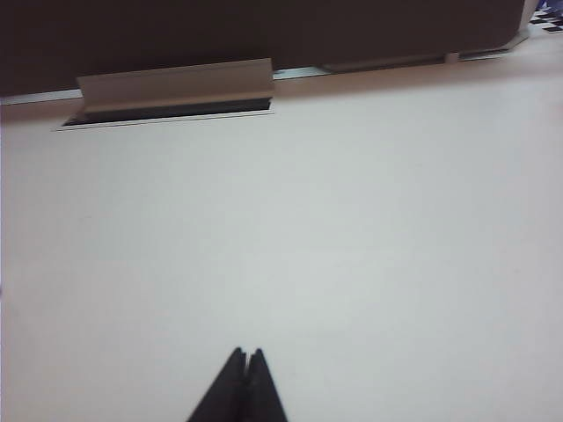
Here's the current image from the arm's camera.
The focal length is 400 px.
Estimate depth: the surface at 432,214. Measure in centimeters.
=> 39.8 centimeters from the camera.
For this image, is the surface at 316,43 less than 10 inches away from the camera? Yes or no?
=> No
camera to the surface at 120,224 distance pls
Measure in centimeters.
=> It's roughly 45.1 centimeters from the lens.
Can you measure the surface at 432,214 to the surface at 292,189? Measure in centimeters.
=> Just about 15.5 centimeters.
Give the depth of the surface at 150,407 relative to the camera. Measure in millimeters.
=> About 275 millimeters from the camera.
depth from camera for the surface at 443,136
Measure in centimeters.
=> Approximately 51.8 centimeters.
